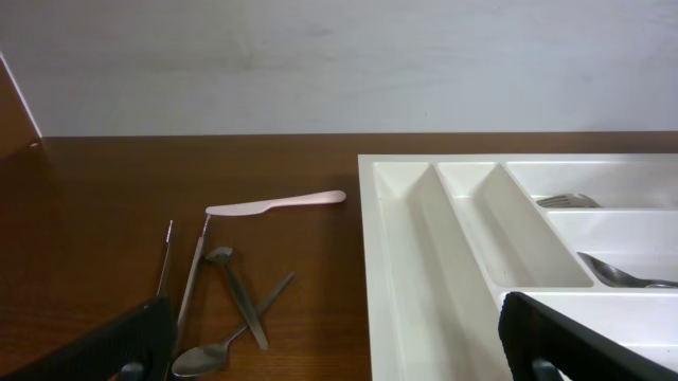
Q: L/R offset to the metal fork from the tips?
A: Roughly 28.6 centimeters to the right.
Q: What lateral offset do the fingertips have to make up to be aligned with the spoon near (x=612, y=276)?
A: From here, 25.6 centimeters to the right.
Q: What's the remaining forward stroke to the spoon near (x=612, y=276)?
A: About 18.2 centimeters, forward only.
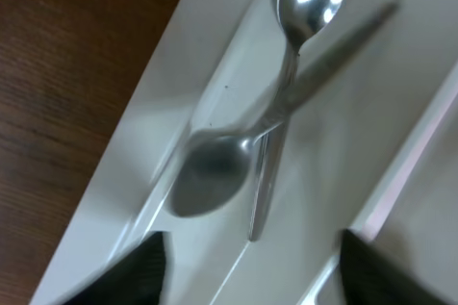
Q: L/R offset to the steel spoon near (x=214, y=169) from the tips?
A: Roughly 2.0 centimeters to the left.
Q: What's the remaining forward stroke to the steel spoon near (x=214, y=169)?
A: About 6.3 centimeters, forward only.
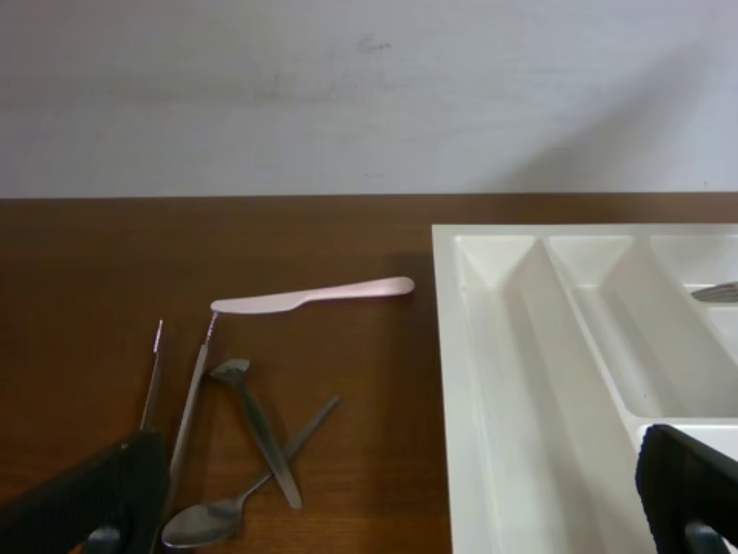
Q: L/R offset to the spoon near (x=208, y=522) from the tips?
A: Roughly 10.4 centimeters to the left.
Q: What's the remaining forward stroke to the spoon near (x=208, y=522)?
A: About 10.6 centimeters, forward only.
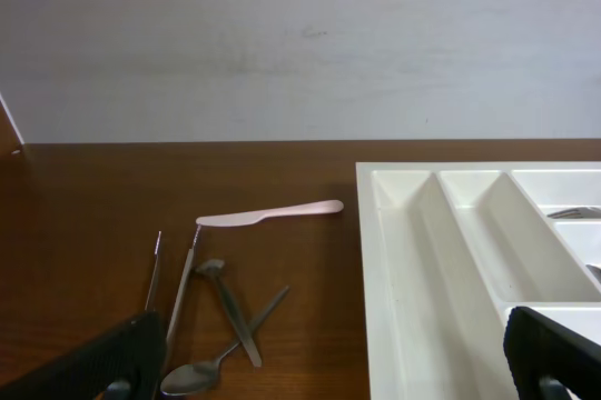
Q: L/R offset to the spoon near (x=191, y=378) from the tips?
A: Roughly 10.5 centimeters to the left.
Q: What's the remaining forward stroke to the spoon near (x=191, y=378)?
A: About 10.5 centimeters, forward only.
